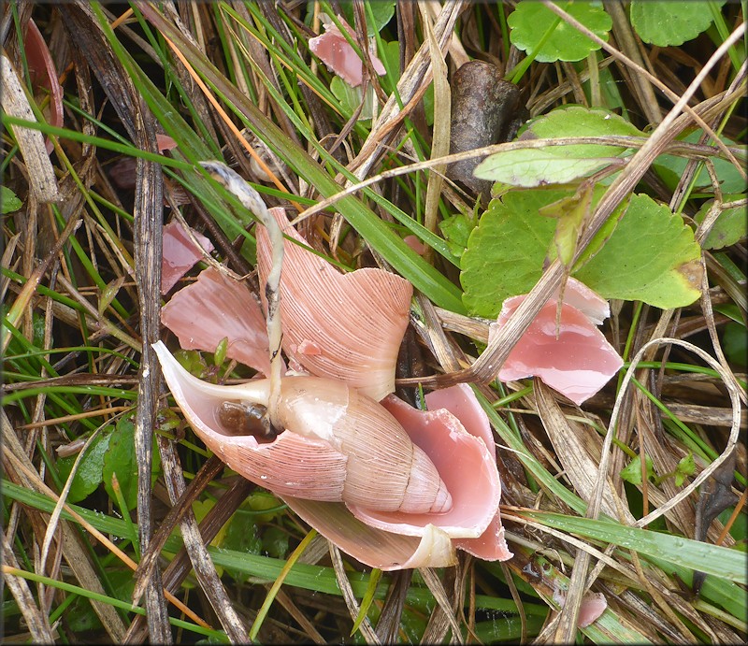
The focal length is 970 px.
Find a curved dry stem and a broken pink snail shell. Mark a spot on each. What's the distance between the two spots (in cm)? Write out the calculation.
Curved dry stem: pixel (275, 270), depth: about 13.9 cm
Broken pink snail shell: pixel (313, 442), depth: about 14.0 cm
Offset in the image plane: about 2.5 cm
Depth offset = 14.0 - 13.9 = 0.1 cm
Distance = sqrt(offset in the image plane^2 + depth offset^2) = sqrt(2.5^2 + 0.1^2) = 2.5 cm
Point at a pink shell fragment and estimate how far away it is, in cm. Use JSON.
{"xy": [339, 315], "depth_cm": 15.0}
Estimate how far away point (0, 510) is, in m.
0.16
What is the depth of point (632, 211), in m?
0.15
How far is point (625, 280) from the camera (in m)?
0.16
